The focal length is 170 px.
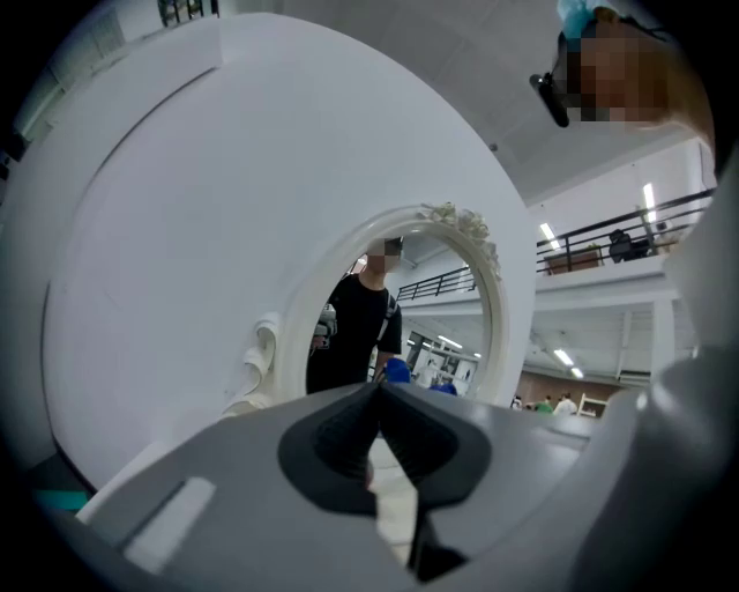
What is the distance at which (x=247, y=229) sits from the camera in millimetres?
255

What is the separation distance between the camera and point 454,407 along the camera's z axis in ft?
0.226

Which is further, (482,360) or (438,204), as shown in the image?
(482,360)

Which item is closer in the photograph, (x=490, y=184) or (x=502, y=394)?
(x=502, y=394)

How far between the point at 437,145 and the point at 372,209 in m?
0.408

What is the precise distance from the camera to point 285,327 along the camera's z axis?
0.252m

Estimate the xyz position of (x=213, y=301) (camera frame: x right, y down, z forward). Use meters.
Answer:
(-0.269, 0.008, 0.231)

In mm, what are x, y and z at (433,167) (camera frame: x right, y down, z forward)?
(170, -372, 422)

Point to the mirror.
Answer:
[404,313]

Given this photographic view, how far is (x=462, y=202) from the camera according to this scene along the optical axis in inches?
17.57

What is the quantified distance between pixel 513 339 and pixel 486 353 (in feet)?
0.512

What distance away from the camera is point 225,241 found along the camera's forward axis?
243mm

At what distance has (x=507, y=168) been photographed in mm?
2823

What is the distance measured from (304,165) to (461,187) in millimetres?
449

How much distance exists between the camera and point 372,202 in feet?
1.088

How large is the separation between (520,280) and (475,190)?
366mm

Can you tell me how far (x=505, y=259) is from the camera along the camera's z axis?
0.506 metres
